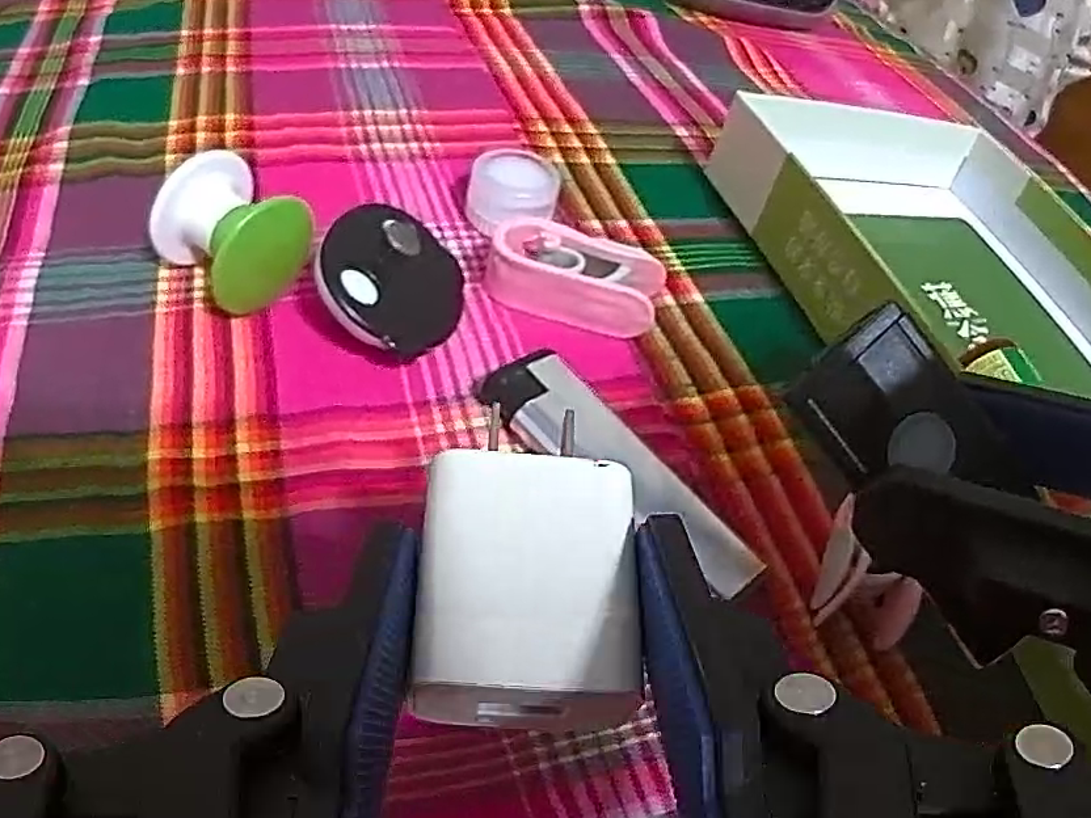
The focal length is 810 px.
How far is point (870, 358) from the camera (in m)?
0.13
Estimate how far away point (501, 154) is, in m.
0.25
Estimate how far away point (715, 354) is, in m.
0.23
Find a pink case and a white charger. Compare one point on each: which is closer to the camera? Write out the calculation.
Pink case: at (531, 273), depth ≈ 21.3 cm
White charger: at (523, 633), depth ≈ 10.4 cm
Compare the depths: 10.4 < 21.3
Answer: white charger
